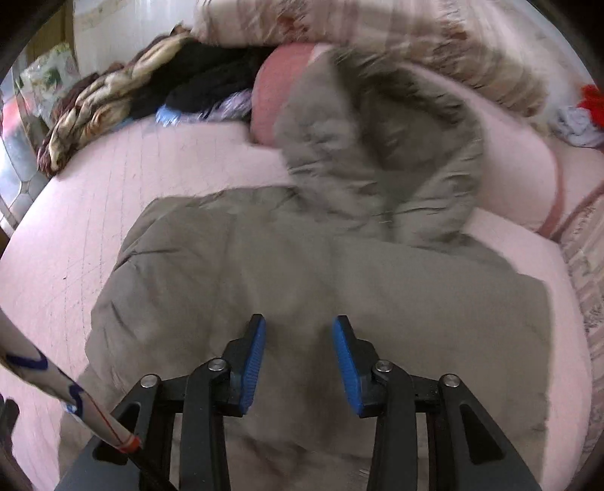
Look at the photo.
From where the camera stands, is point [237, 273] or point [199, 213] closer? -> Point [237, 273]
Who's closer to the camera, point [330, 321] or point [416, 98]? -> Point [330, 321]
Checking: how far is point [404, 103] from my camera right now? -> 25.0 cm
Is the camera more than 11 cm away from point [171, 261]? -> Yes
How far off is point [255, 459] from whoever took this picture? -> 11.1 cm
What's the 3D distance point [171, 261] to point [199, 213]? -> 4.8 cm
